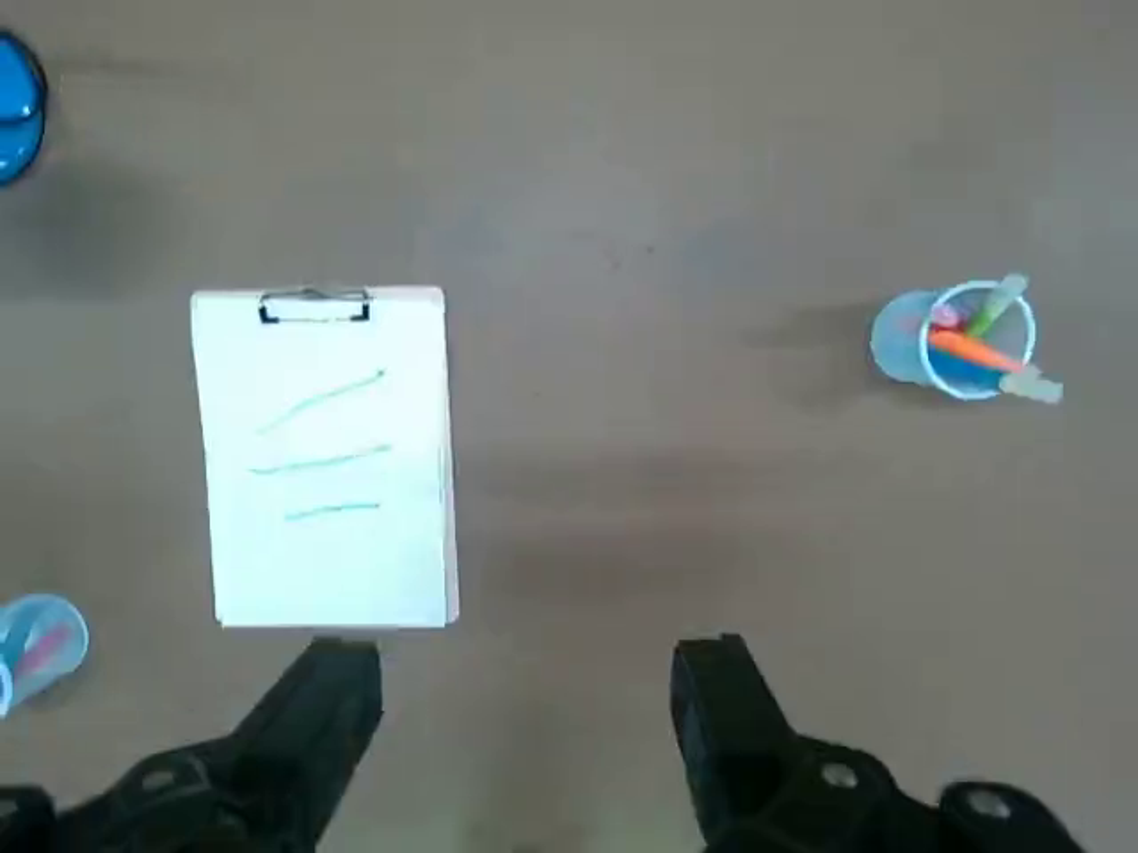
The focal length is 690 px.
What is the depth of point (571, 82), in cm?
57.8
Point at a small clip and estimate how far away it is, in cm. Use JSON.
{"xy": [315, 306], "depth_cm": 59.6}
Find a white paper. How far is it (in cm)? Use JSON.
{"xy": [329, 534], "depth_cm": 63.0}
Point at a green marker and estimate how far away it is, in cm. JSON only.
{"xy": [998, 306], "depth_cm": 51.7}
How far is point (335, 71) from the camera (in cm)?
57.4
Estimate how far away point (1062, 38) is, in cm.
58.1
